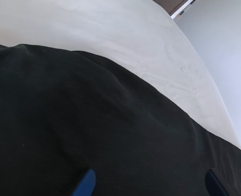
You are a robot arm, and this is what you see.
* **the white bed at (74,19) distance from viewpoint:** 27.2 cm.
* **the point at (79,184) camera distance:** 9.0 cm.
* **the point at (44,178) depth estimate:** 9.2 cm.
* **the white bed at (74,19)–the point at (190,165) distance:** 32.4 cm.
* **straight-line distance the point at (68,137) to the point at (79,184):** 4.2 cm.
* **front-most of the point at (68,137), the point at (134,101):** The point at (68,137).
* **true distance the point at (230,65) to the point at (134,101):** 160.8 cm.
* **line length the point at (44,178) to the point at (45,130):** 3.8 cm.
